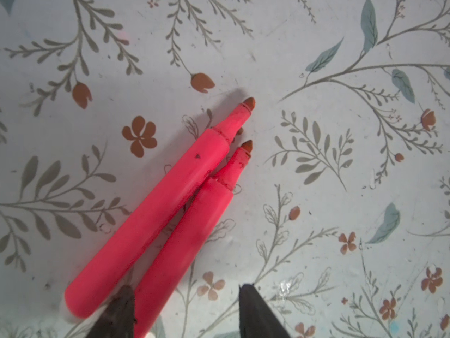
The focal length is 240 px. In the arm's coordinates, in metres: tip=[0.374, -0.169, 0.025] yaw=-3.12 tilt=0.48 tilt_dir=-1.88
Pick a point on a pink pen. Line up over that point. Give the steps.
Pink pen: at (168, 268)
Going straight down, the gripper lands at: (182, 282)
Offset right in the image ≈ -0.006 m
Offset up in the image ≈ 0.007 m
Image right, in the arm's axes = (cos(yaw), sin(yaw)) = (cos(-3.12), sin(-3.12)) = (-1.000, -0.022)
Image up, in the arm's axes = (-sin(yaw), cos(yaw)) = (0.022, -1.000)
Move = offset right × image right + offset up × image up = -0.006 × (-1.000, -0.022) + 0.007 × (0.022, -1.000) = (0.006, -0.007) m
Target = tip + move = (0.374, -0.169) + (0.006, -0.007) = (0.380, -0.176) m
Distance to move = √(0.006² + (-0.007)²) = 0.009 m
Lined up already (within 0.02 m)? 0.009 < 0.02, so yes
